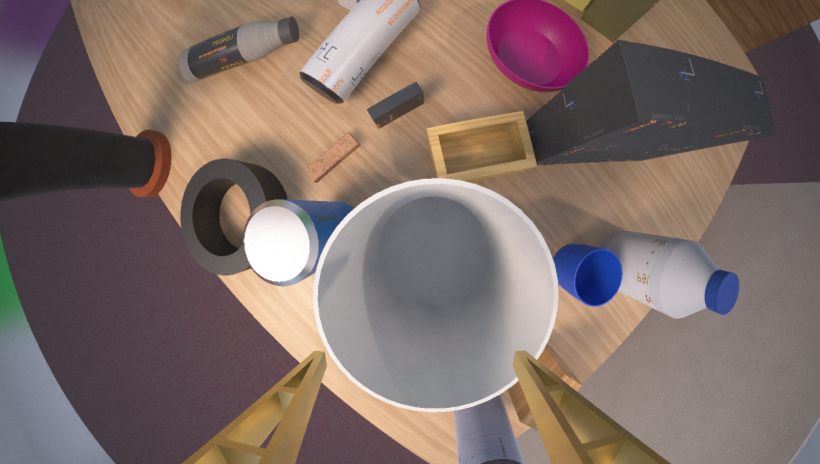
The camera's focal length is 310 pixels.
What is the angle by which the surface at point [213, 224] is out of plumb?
0°
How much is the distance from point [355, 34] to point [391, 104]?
3.0 in
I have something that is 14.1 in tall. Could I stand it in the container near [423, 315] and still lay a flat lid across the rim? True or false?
false
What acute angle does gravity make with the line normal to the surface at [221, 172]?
1°
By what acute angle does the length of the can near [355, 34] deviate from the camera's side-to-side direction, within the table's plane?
54°
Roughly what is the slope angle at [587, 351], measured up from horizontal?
0°
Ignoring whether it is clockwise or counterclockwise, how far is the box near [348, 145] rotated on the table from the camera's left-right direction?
39°
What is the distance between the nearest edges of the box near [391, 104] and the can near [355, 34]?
1.1 in
